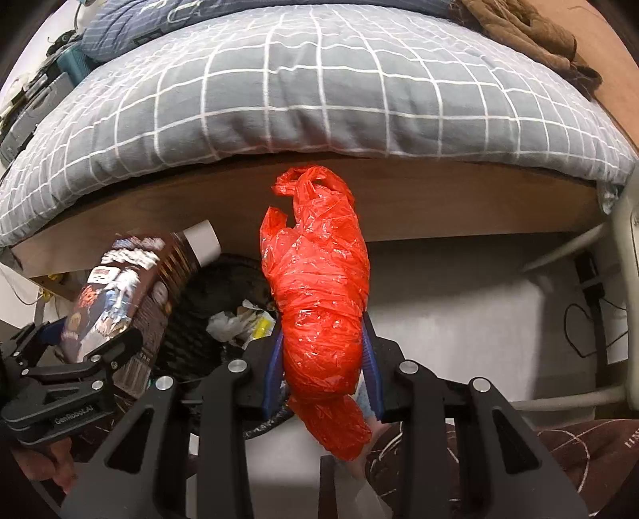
From the lens, the spot at pixel (413, 288) is about 60.0 centimeters away.
From the lens, the spot at pixel (196, 318) is about 42.9 centimeters away.
From the lens, the spot at pixel (362, 308) is about 11.4 centimeters away.
From the lens, the spot at pixel (282, 322) is about 10.4 centimeters away.
From the lens, the spot at pixel (251, 199) is about 25.7 centimeters away.
